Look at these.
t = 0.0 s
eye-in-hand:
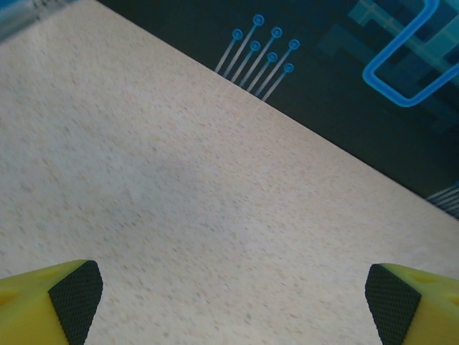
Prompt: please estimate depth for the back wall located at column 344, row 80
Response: around 515 millimetres

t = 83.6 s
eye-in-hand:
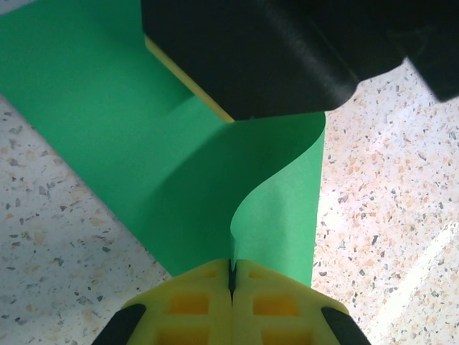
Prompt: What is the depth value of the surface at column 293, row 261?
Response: around 104 millimetres

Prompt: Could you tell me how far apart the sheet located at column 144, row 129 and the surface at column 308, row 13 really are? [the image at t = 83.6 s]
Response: around 76 millimetres

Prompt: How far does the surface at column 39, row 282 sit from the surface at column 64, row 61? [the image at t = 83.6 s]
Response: around 85 millimetres

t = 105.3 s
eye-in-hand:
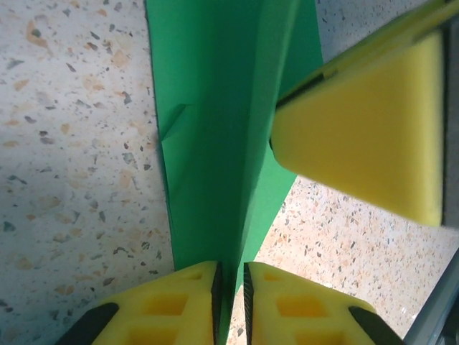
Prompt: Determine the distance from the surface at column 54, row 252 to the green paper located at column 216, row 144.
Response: around 56 millimetres

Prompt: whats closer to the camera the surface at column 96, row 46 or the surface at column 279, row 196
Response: the surface at column 96, row 46

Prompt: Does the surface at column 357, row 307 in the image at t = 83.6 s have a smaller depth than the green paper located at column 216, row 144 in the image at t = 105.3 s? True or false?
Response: false

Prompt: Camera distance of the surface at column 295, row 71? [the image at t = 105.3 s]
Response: around 131 millimetres

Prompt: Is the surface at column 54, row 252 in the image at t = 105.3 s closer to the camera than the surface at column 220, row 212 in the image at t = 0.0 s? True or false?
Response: true

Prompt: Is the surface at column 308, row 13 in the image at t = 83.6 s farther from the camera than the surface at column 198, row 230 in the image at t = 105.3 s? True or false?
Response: false

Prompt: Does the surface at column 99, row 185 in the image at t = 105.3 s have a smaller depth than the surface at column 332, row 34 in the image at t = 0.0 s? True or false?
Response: true

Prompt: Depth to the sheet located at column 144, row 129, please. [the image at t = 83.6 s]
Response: around 111 millimetres

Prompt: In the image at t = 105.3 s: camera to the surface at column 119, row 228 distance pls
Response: around 81 millimetres

